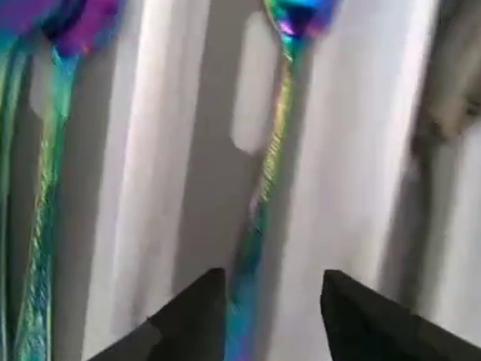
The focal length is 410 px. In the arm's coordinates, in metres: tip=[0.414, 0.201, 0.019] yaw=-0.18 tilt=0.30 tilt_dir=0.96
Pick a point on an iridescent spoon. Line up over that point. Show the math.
Iridescent spoon: pixel (266, 170)
Spot straight below the gripper: (270, 278)
Gap right in the picture ≈ -0.001 m
Gap up in the picture ≈ 0.031 m
Picture right, in the arm's axes = (cos(yaw), sin(yaw)) = (cos(-0.18), sin(-0.18)) = (0.984, -0.179)
Picture up, in the arm's axes = (-sin(yaw), cos(yaw)) = (0.179, 0.984)
Move = gap right · picture right + gap up · picture up = -0.001 · (0.984, -0.179) + 0.031 · (0.179, 0.984) = (0.005, 0.031) m
New position = tip + move = (0.414, 0.201) + (0.005, 0.031) = (0.419, 0.232) m
Length of the move = √(0.005² + 0.031²) = 0.031 m
Lined up to begin with (within 0.02 m)? 0.031 ≥ 0.02, so no
